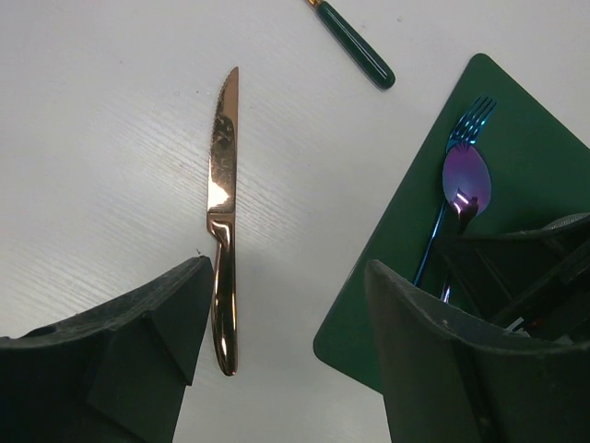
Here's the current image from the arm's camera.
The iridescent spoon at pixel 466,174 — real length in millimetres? 59
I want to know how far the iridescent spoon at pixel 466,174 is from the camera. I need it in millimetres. 292
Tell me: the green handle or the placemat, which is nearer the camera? green handle
